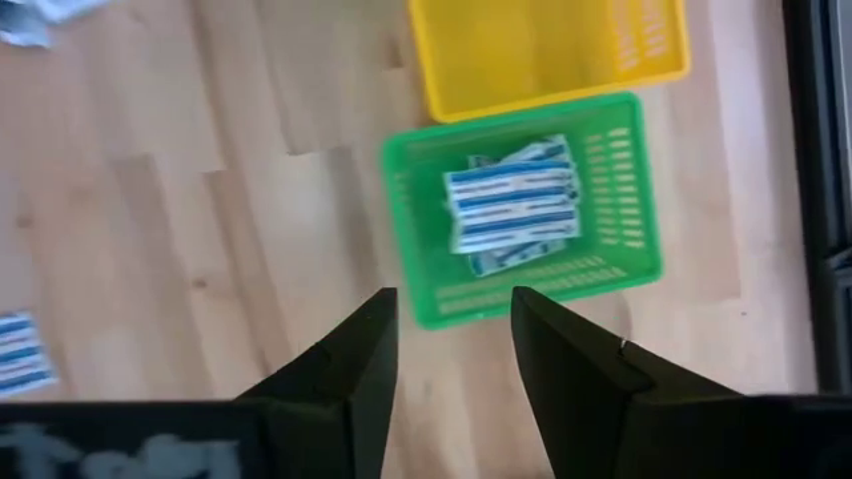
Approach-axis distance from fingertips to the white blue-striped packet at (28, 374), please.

15.0 cm

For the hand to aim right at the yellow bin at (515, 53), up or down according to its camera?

up

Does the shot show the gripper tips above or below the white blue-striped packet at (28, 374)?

above

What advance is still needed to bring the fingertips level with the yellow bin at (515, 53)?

22.7 cm

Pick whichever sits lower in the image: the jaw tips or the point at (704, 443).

the point at (704, 443)

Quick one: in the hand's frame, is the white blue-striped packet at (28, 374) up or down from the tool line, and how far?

13.7 cm down

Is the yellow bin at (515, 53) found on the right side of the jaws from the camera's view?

yep

